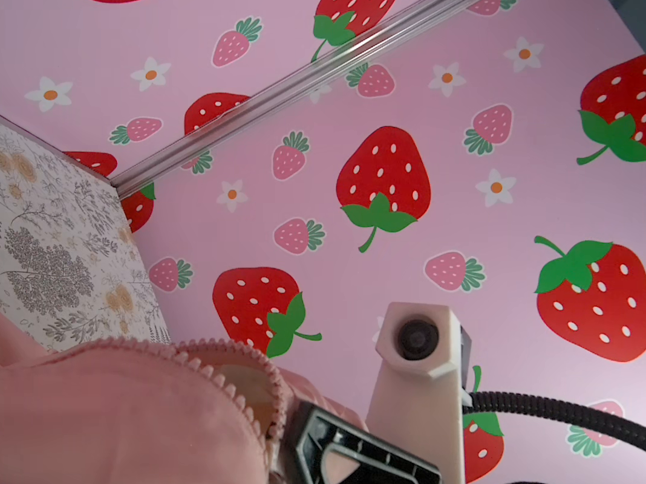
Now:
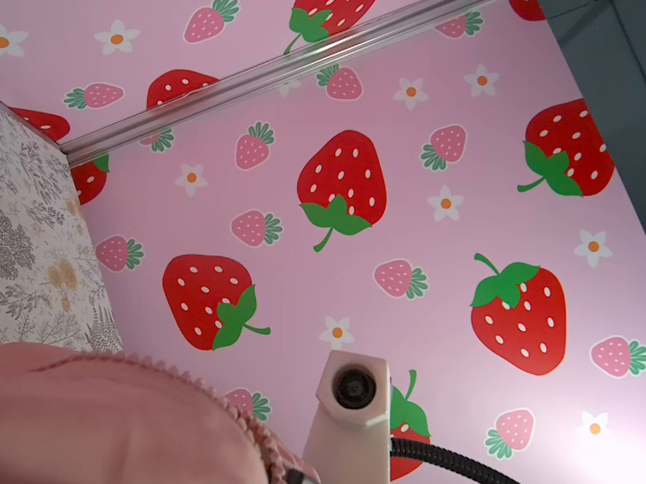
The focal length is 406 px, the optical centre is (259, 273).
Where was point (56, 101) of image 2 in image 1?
[103, 140]
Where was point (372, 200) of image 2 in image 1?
[415, 194]
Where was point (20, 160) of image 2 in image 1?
[74, 198]
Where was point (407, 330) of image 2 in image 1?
[467, 325]
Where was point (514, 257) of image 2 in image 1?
[581, 235]
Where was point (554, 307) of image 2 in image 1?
[634, 286]
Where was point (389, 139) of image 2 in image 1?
[427, 129]
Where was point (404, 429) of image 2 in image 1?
[474, 429]
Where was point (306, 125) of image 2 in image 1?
[340, 128]
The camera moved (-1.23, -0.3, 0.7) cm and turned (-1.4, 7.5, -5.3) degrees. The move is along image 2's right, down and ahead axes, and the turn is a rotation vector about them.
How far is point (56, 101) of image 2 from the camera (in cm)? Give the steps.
In image 1: (103, 140)
Lens distortion: small, but non-square pixels can throw off triangulation
Depth by eye ≈ 64.4 cm
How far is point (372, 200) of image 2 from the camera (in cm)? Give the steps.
In image 1: (415, 194)
Lens distortion: small
With the camera's turn undone = (415, 194) rotated by (1.4, -7.5, 5.3) degrees = (364, 199)
Disparity in x = 364 - 372 = -8 px, too small to triangulate
Depth by eye ≈ 74.3 cm
